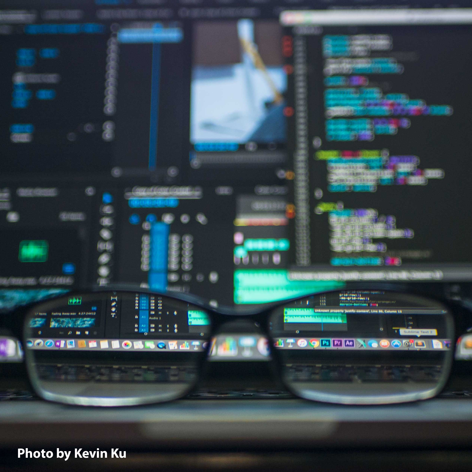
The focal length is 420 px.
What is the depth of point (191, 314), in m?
0.129
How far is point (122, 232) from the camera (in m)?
0.182
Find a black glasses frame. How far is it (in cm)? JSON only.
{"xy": [248, 317], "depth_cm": 12.7}
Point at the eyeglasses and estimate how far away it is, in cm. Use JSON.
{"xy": [189, 332], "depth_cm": 12.9}
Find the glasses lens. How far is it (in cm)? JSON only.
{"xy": [114, 349], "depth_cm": 13.1}
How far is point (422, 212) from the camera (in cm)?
18.1
